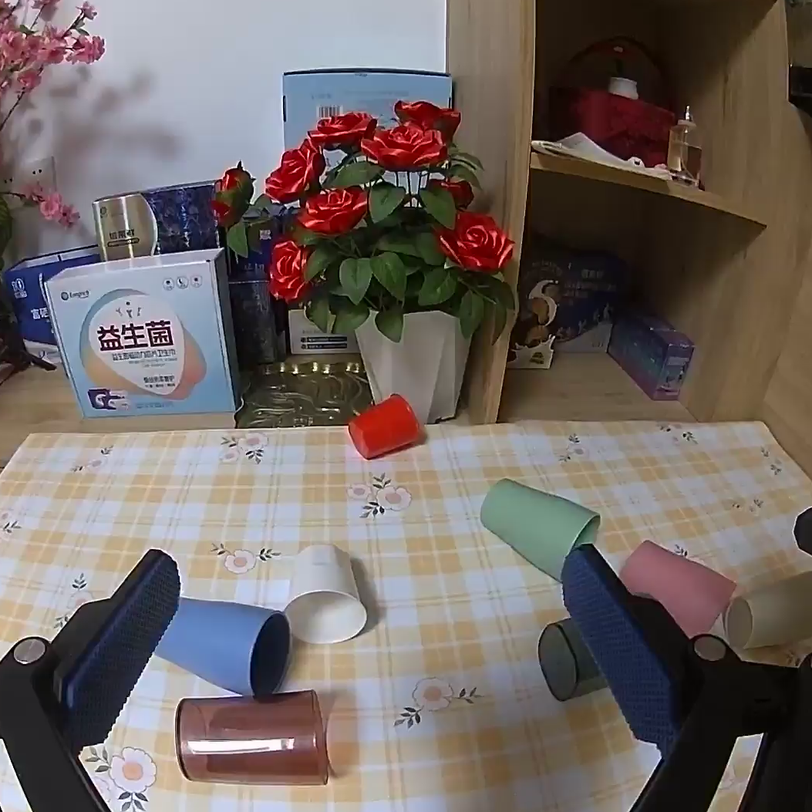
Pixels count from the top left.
Hit the pale blue box at [142, 331] from its right side, as seen in the image: would it move toward the picture's middle?
1: yes 2: no
Answer: 2
Which of the red cup at [386, 428] or the white cup at [326, 609] has the larger y coordinate if y increases downward in the image?
1: the red cup 2: the white cup
Answer: 2
Towing the red cup at [386, 428] and the white cup at [326, 609] away from the lens together, is the red cup at [386, 428] the trailing one?
1: yes 2: no
Answer: 2
Starting at the camera, which would the arm touch after the shorter straight move, the red cup at [386, 428] or the blue cup at [227, 644]?
1: the blue cup 2: the red cup
Answer: 1
To make the pink cup at [695, 595] bump the green cup at [536, 522] by a sideways shove, should the shove go leftward or rightward, as the camera sees it?
1: rightward 2: leftward
Answer: 2
Held at the same distance in front of a wrist camera, which would block more of the view, the pale blue box at [142, 331] or the red cup at [386, 428]?
1: the pale blue box 2: the red cup
Answer: 1
